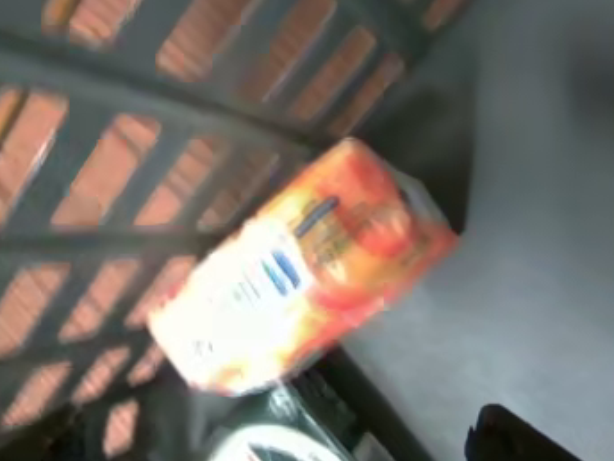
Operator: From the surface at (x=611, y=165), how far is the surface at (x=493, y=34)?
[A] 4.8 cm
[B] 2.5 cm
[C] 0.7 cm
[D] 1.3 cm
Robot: A
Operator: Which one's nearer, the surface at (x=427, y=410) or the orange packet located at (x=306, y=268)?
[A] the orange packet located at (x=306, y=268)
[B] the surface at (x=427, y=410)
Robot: A
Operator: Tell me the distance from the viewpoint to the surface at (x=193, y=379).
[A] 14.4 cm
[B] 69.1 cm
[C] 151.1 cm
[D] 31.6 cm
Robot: A
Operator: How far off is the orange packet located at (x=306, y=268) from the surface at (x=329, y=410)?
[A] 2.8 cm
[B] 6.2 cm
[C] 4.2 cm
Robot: B
